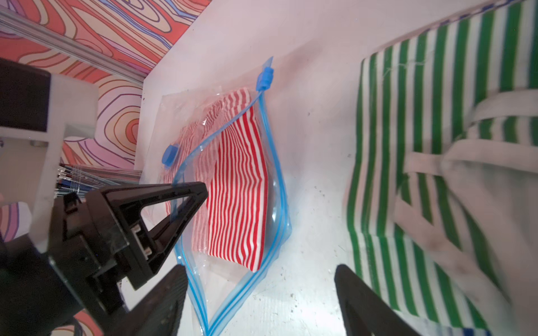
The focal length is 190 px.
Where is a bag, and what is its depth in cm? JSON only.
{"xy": [249, 235], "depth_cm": 22.7}
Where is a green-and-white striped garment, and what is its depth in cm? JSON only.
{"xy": [428, 78], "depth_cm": 12.5}
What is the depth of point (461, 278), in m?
0.098
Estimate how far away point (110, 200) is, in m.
0.133
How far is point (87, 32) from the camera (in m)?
0.530
